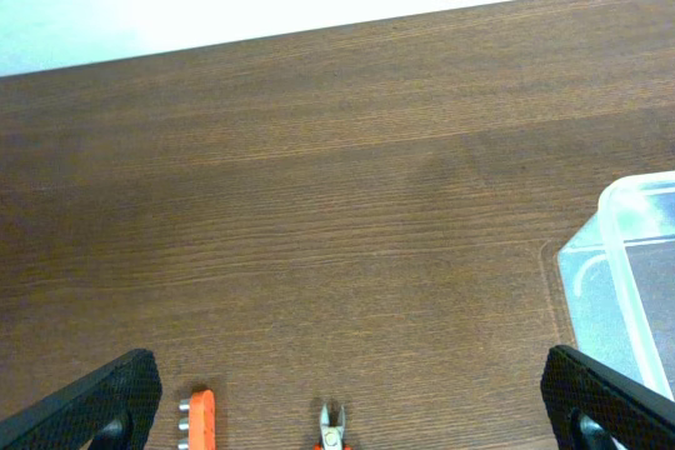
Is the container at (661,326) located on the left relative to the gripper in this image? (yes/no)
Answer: No
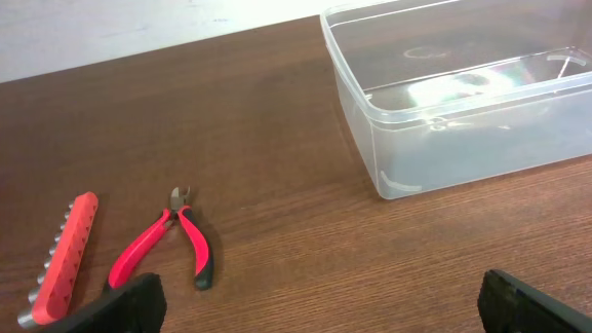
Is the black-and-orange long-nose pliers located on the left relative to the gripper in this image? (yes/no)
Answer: Yes
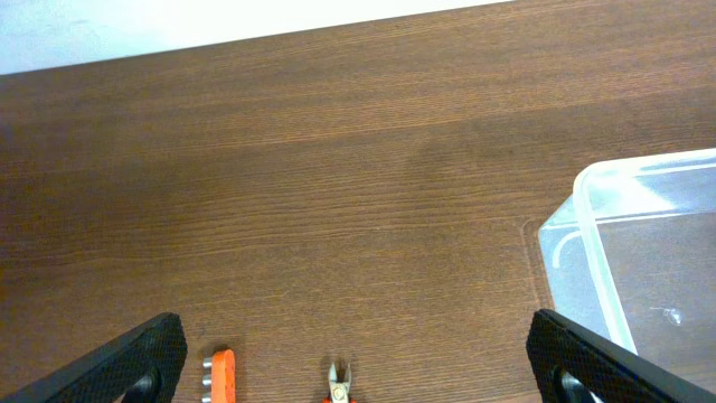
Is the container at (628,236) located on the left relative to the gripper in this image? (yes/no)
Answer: No
